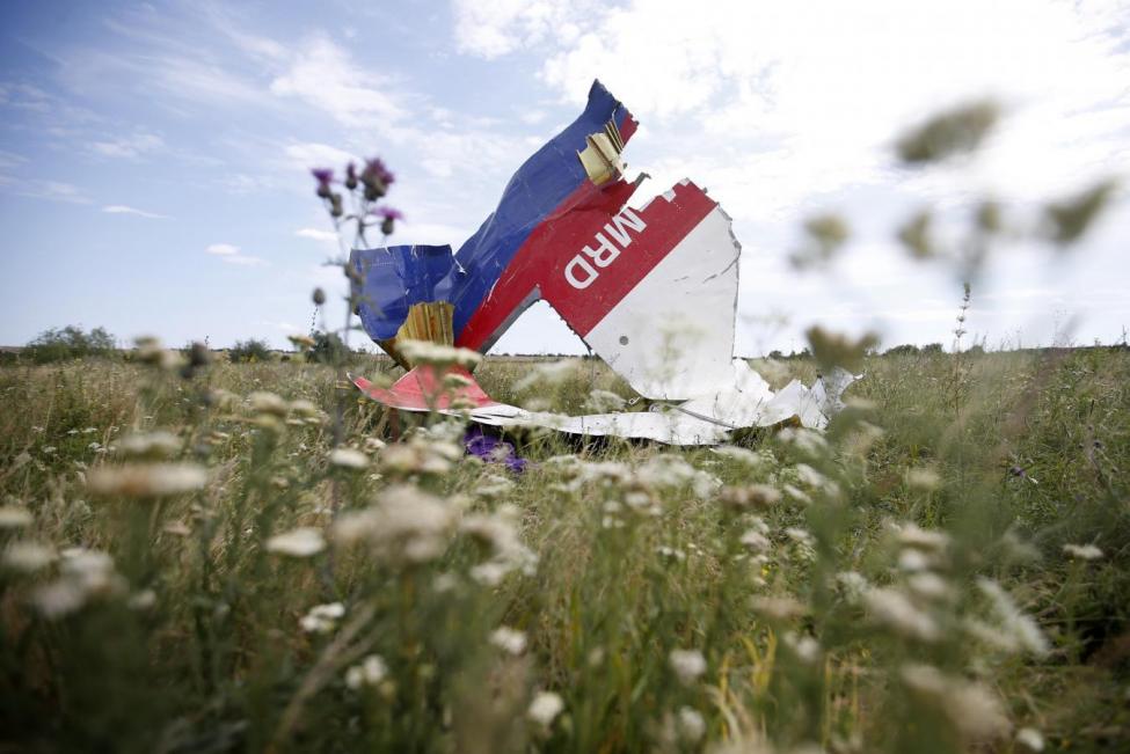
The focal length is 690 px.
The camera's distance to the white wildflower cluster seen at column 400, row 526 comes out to thirty-nine centimetres.
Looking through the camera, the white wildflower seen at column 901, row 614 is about forty centimetres away.
